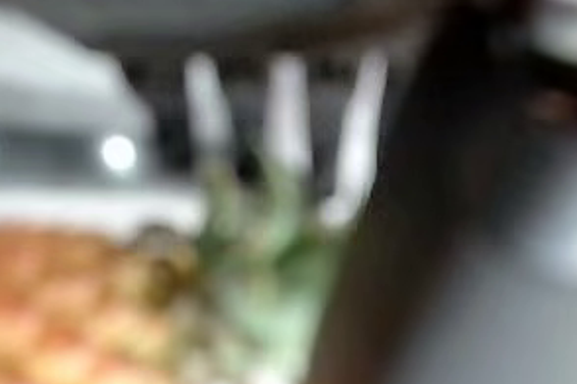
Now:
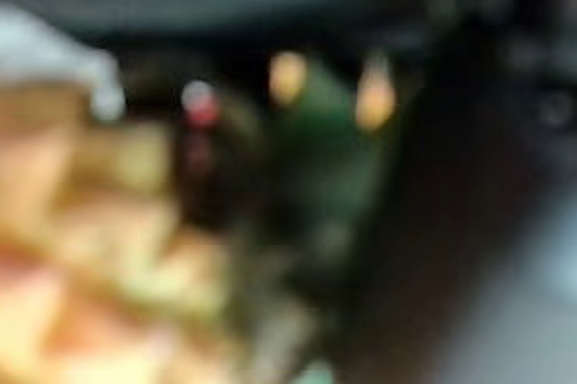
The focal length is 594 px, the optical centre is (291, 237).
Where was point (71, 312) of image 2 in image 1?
moved
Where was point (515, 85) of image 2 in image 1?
on the gripper
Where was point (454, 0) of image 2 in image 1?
on the gripper
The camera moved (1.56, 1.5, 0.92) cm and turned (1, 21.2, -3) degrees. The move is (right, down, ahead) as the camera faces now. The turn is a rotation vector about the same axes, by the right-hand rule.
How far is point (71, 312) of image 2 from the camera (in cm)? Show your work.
Same point in image 1: it moved, so can't triangulate
Estimated depth ≈ 7.5 cm
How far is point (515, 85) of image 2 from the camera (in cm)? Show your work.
Same point in image 1: it moves with the camera, so can't triangulate
Estimated depth ≈ 5.1 cm
